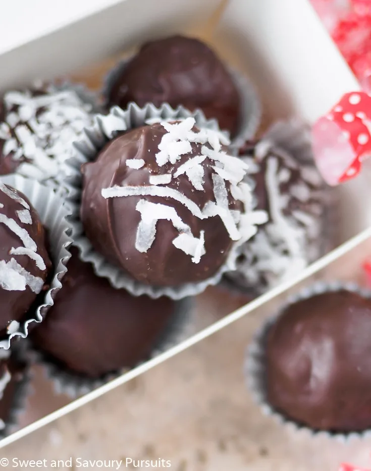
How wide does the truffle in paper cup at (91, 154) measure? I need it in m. around 0.041 m
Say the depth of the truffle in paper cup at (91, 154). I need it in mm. around 162 mm
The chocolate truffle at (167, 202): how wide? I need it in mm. around 30 mm
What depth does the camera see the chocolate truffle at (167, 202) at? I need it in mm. around 140 mm
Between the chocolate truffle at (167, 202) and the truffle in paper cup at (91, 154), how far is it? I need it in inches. around 1.1 in
